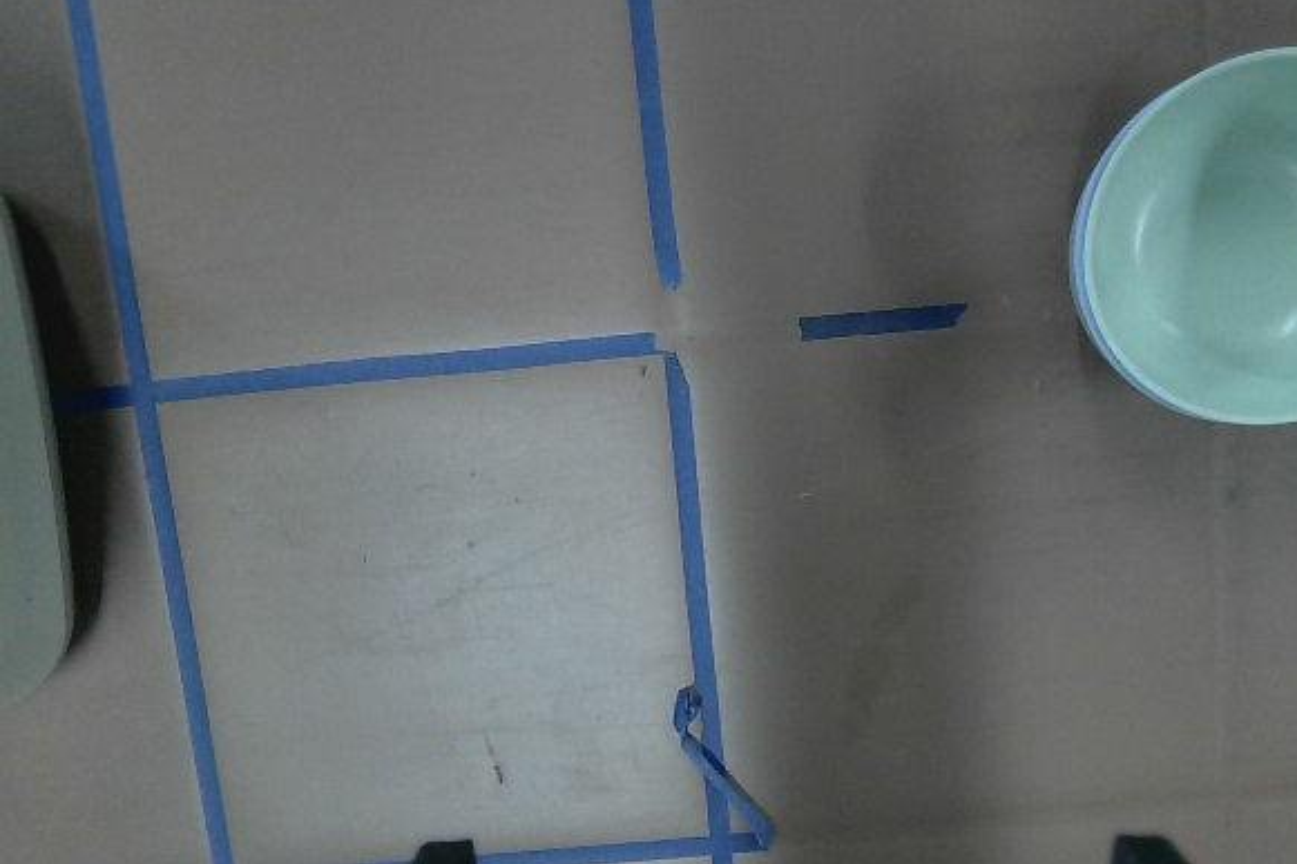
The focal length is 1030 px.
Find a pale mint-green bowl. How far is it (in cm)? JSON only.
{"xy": [1253, 228], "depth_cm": 43.5}
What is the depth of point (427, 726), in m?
0.486
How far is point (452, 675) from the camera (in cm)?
48.2
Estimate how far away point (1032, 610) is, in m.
0.475
